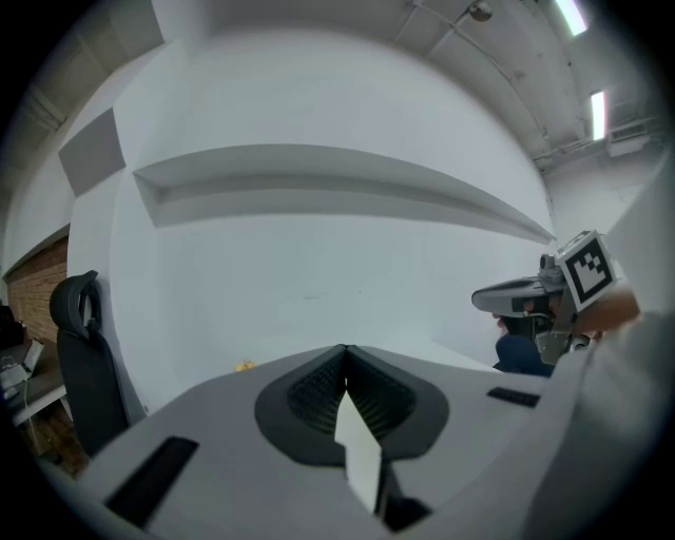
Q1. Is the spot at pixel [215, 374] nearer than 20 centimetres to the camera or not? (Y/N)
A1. N

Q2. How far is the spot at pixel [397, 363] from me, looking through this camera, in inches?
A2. about 3.1 inches

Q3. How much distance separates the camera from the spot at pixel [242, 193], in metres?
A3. about 0.463 metres

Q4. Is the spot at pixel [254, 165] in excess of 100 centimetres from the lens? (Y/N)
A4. N

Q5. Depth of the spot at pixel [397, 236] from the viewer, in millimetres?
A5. about 618 millimetres

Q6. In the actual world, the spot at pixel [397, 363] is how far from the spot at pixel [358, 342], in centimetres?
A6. about 52.8 centimetres

